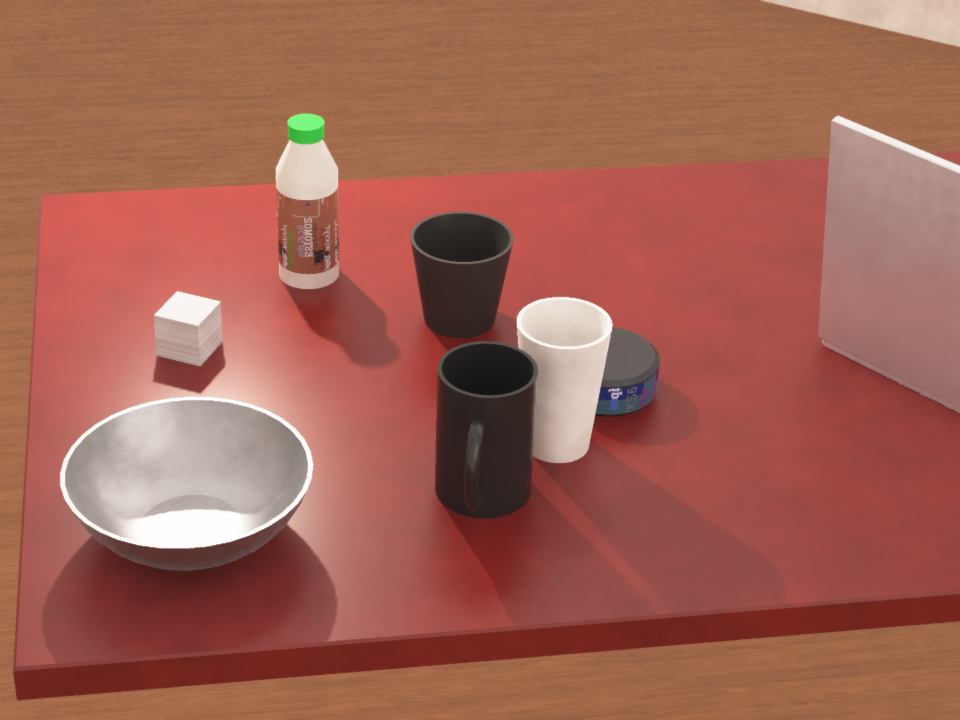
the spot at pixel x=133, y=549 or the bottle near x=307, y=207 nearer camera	The spot at pixel x=133, y=549
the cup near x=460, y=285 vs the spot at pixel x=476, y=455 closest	The spot at pixel x=476, y=455
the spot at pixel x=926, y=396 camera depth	1.59 meters
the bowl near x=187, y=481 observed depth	1.46 meters
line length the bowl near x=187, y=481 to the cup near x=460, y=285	0.29 meters
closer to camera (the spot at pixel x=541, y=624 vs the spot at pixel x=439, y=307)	The spot at pixel x=541, y=624
